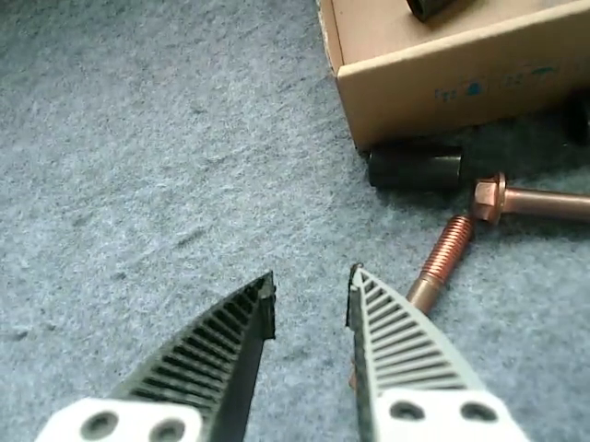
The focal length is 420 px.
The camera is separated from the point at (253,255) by 182 millimetres.
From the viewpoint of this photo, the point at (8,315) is 210 millimetres away.
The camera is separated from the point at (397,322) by 100 millimetres.
